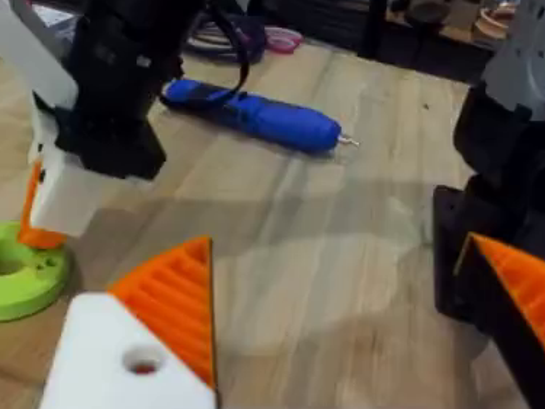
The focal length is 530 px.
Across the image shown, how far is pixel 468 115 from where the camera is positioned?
442mm

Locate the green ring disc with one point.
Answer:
(3, 268)

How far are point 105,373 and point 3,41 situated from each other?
0.200 m

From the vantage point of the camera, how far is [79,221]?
316 millimetres

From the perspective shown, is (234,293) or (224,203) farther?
(224,203)

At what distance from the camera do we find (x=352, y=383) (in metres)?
0.355

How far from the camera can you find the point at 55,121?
11.73 inches

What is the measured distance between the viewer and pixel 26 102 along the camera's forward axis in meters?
0.579

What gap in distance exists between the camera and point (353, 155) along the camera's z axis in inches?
24.92

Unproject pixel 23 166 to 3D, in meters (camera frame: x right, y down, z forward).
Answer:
(-0.233, -0.036, 0.478)

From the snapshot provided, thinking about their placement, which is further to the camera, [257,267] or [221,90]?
[221,90]

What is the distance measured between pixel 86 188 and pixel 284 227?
0.718 feet

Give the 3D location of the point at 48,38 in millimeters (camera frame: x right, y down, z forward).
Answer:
(-118, -88, 273)

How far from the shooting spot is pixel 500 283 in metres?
0.179

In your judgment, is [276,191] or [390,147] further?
[390,147]

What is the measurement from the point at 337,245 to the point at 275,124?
0.175 m

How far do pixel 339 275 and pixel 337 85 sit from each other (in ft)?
1.416

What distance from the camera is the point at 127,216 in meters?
0.449
